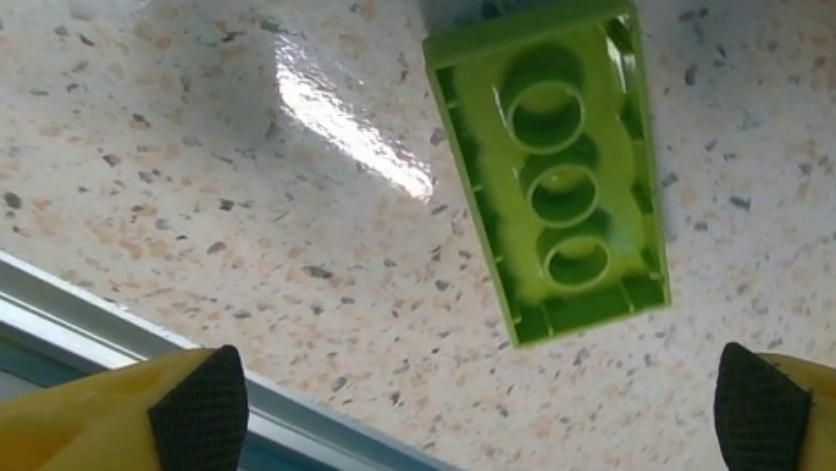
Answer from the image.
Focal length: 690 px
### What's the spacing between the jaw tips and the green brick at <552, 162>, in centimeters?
Approximately 4 cm

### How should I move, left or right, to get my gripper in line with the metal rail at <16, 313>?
Left

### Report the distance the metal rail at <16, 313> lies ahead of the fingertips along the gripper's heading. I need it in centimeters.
Approximately 3 cm

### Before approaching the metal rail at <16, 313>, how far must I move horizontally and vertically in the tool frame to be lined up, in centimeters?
Left 9 cm, down 2 cm

